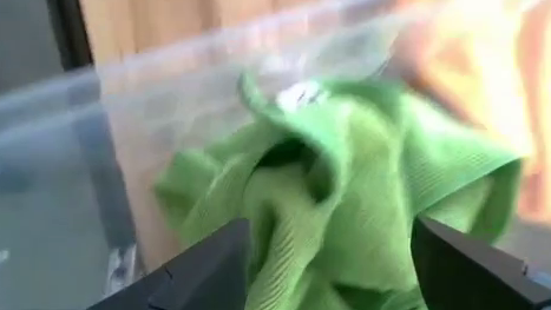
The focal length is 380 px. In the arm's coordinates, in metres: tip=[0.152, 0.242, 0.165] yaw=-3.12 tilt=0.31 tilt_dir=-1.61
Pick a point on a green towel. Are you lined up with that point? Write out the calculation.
Green towel: pixel (342, 210)
Going straight down, the gripper lands at: (326, 211)
Gap right in the image ≈ 0.008 m
Gap up in the image ≈ -0.002 m
Image right, in the arm's axes = (cos(yaw), sin(yaw)) = (cos(-3.12), sin(-3.12)) = (-1.000, -0.022)
Image up, in the arm's axes = (-sin(yaw), cos(yaw)) = (0.022, -1.000)
Move = gap right × image right + gap up × image up = 0.008 × (-1.000, -0.022) + (-0.002) × (0.022, -1.000) = (-0.008, 0.002) m
Target = tip + move = (0.152, 0.242) + (-0.008, 0.002) = (0.144, 0.244) m
Length of the move = √((-0.008)² + 0.002²) = 0.008 m
Lined up (within 0.02 m)? 0.008 < 0.02, so yes
